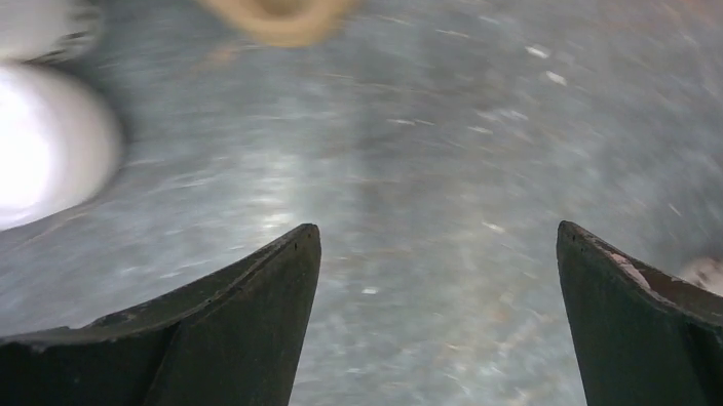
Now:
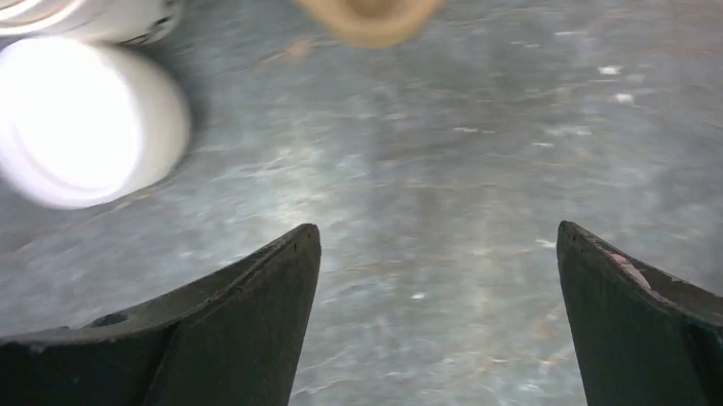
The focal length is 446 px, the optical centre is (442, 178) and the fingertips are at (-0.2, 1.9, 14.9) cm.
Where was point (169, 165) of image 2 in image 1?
[101, 181]
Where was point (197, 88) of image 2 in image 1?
[125, 101]
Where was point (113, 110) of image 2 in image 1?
[27, 129]
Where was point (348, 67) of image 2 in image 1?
[274, 69]
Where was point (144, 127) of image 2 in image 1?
[67, 145]
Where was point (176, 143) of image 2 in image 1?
[105, 158]
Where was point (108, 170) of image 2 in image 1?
[24, 190]
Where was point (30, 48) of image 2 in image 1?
out of view
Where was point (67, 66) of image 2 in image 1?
out of view
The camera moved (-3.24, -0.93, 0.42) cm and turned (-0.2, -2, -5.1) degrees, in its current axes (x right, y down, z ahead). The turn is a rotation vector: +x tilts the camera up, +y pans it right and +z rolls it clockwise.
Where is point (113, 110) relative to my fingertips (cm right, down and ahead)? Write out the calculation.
Same point in image 1: (27, 129)
Lens distortion: small
With the camera's turn undone = (27, 129) rotated by (0.2, 2, 5.1) degrees = (61, 94)
Parallax in x = 61 − 113 = -52 px
Pixels from centre = 61 − 442 = -381 px
Depth = (focal length × move right − pixels from centre × move ahead) ÷ parallax = (446 × (-3.24) − (-381) × 0.42) ÷ (-52) = (-1445.04 − (-160.02)) ÷ (-52) = -1285.02 ÷ (-52) = 24.7 cm
Right of the camera ≈ -18.5 cm
Down from the camera ≈ -3.9 cm
From the fingertips = (right, down, depth) − fingertips = (-18.5, -3.9, 24.7) − (-0.2, 1.9, 14.9) = (-18.3, -5.8, 9.8) cm
Would the fingertips close on that exact spot? no
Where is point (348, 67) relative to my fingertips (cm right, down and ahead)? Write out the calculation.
Same point in image 1: (274, 69)
Lens distortion: small
With the camera's turn undone = (274, 69) rotated by (0.2, 2, 5.1) degrees = (302, 55)
Parallax in x = 302 − 348 = -46 px
Pixels from centre = 302 − 442 = -140 px
Depth = (focal length × move right − pixels from centre × move ahead) ÷ parallax = (446 × (-3.24) − (-140) × 0.42) ÷ (-46) = (-1445.04 − (-58.8)) ÷ (-46) = -1386.24 ÷ (-46) = 30.1 cm
Right of the camera = (x − centre x) × depth ÷ focal length = (348 − 442) × 30.1 ÷ 446 = -6.3 cm
Down from the camera = (y − centre y) × depth ÷ focal length = (67 − 178) × 30.1 ÷ 446 = -7.5 cm
From the fingertips = (right, down, depth) − fingertips = (-6.3, -7.5, 30.1) − (-0.2, 1.9, 14.9) = (-6.1, -9.4, 15.2) cm
Would the fingertips close on that exact spot? no
